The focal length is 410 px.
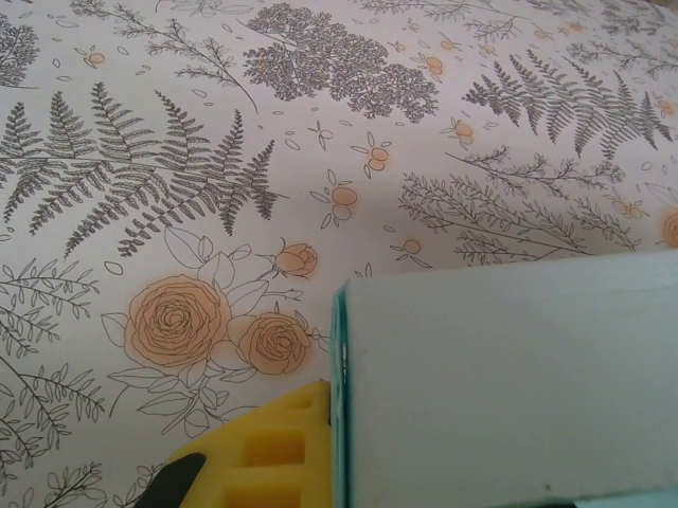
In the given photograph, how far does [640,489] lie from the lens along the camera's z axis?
0.050 meters

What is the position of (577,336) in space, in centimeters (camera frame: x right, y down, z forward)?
(3.6, 1.2, 6.2)

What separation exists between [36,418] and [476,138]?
25.3 cm

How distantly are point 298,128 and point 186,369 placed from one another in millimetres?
138

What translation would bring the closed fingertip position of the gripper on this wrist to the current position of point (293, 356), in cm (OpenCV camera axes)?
(-2.2, 0.8, 7.7)

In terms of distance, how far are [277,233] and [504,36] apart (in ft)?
0.805

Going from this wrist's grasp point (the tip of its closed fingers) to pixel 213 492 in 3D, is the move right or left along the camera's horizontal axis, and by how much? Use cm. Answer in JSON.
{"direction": "left", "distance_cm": 1.9}

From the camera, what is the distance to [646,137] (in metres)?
0.285

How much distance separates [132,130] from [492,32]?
10.33 inches

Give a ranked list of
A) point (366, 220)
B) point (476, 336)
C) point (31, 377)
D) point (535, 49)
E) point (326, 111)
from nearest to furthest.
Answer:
point (476, 336) → point (31, 377) → point (366, 220) → point (326, 111) → point (535, 49)

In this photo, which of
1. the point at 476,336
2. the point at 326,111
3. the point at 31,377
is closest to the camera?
the point at 476,336

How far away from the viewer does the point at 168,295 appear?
0.567ft

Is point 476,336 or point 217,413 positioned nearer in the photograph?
point 476,336

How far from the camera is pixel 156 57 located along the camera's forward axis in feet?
0.764

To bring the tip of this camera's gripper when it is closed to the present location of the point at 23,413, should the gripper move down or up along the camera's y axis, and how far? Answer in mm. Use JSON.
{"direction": "down", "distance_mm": 22}

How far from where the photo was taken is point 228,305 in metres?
0.176

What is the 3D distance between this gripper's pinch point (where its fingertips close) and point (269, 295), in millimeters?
95

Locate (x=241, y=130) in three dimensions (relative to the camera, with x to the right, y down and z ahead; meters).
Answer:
(-0.054, -0.066, 0.220)

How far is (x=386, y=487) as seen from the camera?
0.055 metres

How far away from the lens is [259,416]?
0.250 feet

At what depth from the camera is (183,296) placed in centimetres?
17.4

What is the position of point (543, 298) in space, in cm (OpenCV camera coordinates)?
(3.3, 0.7, 6.7)

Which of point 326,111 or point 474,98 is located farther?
point 474,98

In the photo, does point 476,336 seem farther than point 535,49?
No

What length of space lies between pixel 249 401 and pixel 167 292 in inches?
2.25

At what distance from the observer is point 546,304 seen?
0.218 feet

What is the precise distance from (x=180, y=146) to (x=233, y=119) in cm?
3.3
